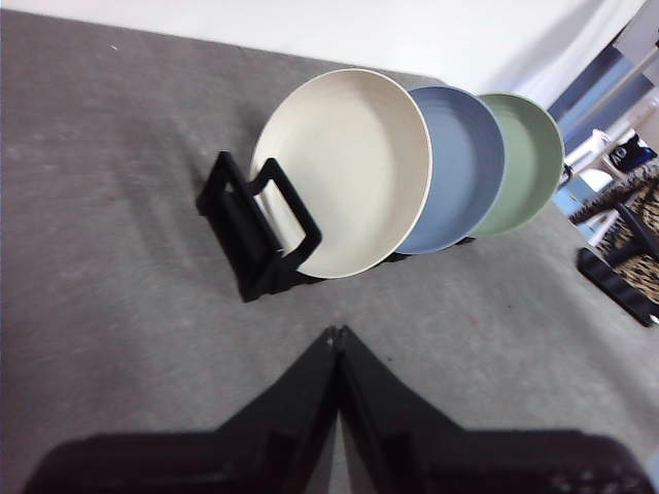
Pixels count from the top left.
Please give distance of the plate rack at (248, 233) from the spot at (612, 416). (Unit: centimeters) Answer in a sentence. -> A straight line from the plate rack at (248, 233) to the spot at (612, 416) would be 52.1 centimeters long.
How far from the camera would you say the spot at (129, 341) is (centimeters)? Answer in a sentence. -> The spot at (129, 341) appears at a camera distance of 36.5 centimeters.
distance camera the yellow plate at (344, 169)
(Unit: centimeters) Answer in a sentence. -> The estimated depth of the yellow plate at (344, 169) from the camera is 47.8 centimeters.
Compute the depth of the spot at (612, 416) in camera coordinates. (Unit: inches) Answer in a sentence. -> The camera is separated from the spot at (612, 416) by 23.8 inches.
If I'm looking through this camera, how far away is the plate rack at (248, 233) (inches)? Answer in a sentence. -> The camera is separated from the plate rack at (248, 233) by 17.3 inches.
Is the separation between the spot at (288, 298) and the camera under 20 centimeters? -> No
